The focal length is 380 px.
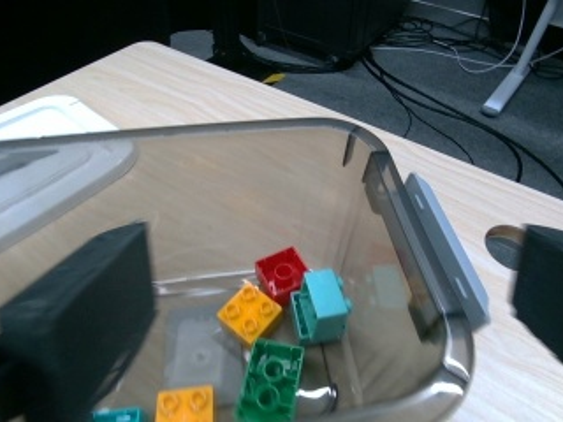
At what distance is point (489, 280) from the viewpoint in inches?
11.70

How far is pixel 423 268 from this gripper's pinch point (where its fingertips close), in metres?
0.064

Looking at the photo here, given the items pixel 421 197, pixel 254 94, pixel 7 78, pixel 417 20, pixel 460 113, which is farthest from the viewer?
pixel 417 20

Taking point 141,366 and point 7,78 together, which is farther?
point 7,78

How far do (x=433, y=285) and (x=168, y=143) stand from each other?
15.8 centimetres

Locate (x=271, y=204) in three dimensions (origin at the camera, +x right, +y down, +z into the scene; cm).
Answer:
(-0.6, -0.4, 25.5)

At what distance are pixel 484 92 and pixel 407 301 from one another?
178.0 centimetres

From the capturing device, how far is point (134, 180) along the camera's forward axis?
0.232m

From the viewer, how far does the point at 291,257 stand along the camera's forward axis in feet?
0.930

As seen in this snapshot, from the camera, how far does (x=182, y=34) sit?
6.173 ft

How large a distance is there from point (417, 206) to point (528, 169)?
1.384m

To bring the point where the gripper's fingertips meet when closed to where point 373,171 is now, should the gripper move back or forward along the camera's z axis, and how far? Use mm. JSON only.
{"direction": "forward", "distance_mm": 88}

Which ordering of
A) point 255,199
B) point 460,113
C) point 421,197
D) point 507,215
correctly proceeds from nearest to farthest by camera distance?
1. point 421,197
2. point 255,199
3. point 507,215
4. point 460,113

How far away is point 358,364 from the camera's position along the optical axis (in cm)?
24.4

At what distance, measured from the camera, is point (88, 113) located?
0.432 meters

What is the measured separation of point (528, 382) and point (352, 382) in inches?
4.66

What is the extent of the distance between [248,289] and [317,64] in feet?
5.477

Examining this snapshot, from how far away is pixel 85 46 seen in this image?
1.133m

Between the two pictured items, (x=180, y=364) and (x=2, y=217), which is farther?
(x=180, y=364)

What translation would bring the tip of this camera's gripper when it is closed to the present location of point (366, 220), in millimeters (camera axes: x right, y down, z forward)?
(35, -1, 100)

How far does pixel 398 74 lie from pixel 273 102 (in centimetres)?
146.1

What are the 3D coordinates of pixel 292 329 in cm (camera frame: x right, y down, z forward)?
(0.8, 8.2, 26.4)

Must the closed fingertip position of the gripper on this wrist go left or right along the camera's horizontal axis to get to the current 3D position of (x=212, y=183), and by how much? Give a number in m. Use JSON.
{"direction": "left", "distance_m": 0.056}

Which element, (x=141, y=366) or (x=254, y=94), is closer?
(x=141, y=366)

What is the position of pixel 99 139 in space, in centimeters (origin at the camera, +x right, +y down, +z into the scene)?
(-9.9, -3.9, 21.2)

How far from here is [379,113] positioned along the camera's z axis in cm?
153.0

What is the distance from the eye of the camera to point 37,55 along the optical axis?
1021 millimetres
